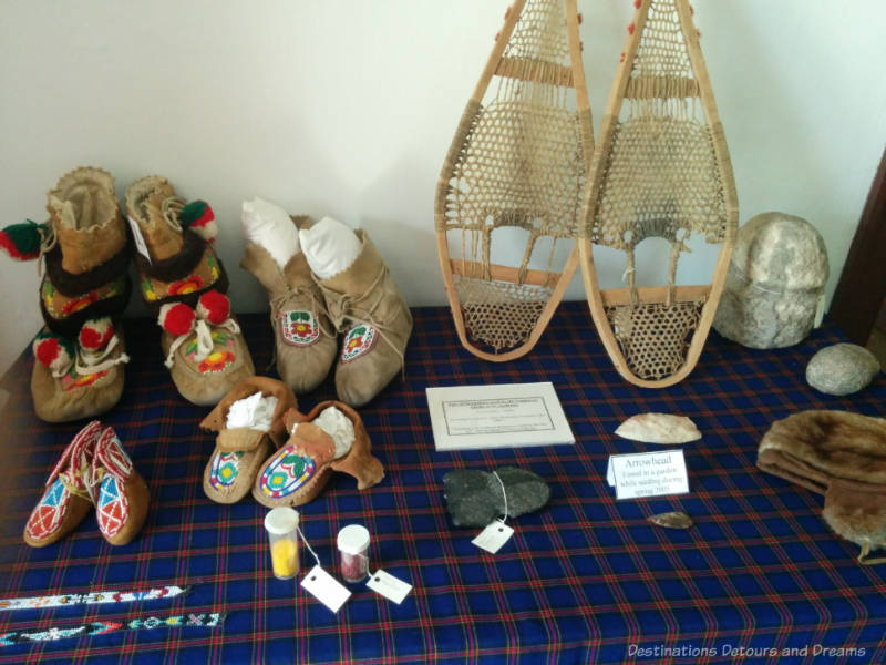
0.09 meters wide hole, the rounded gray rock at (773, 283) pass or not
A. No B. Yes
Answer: A
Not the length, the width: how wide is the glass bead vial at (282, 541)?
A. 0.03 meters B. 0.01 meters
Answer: A
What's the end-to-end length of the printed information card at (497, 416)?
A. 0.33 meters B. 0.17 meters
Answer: B
